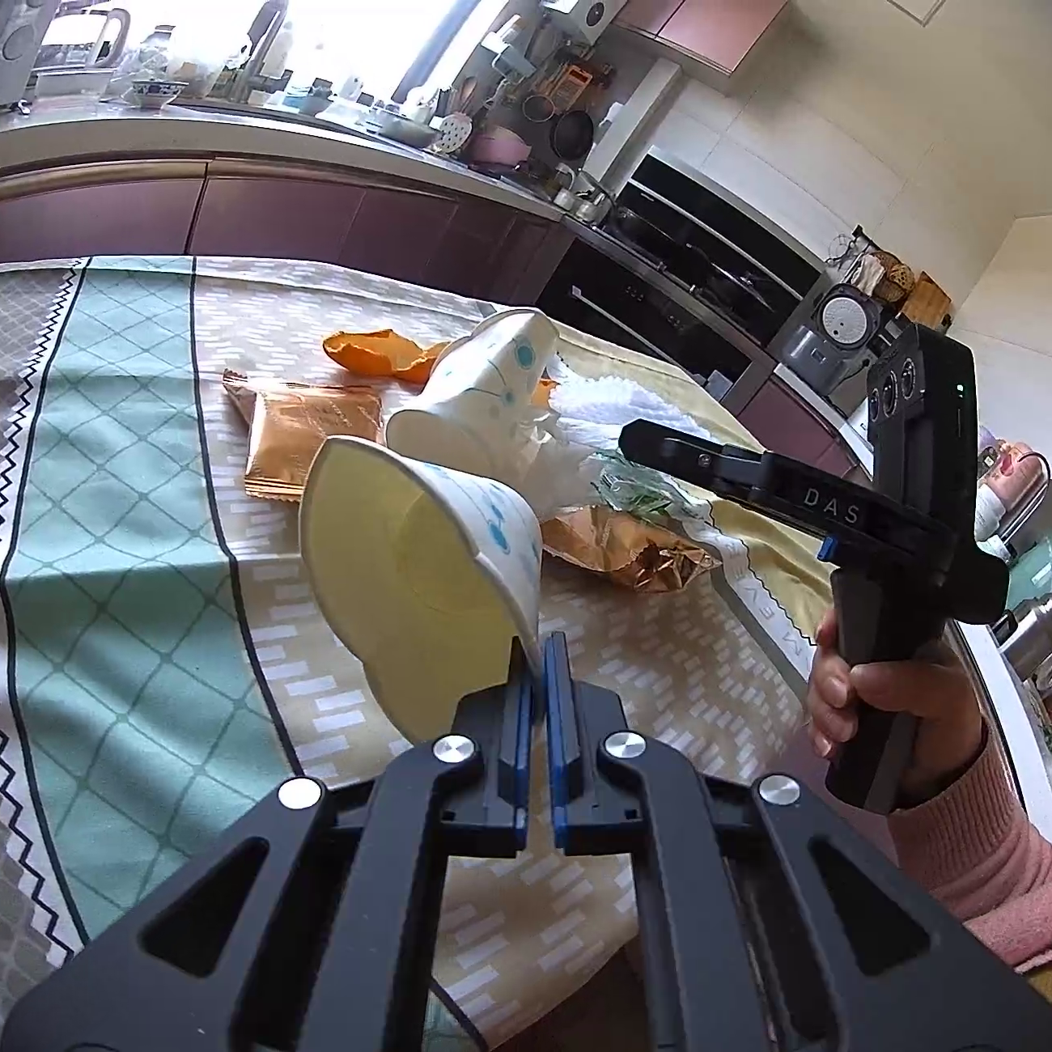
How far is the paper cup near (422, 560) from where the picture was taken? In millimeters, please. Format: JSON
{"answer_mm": 140}

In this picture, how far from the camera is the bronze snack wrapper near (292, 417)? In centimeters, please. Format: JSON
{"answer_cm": 18.5}

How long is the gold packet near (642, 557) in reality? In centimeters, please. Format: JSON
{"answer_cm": 8.1}

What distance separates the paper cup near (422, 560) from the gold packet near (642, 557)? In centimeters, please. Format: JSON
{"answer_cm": 12.4}

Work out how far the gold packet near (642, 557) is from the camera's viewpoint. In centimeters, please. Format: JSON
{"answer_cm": 23.2}

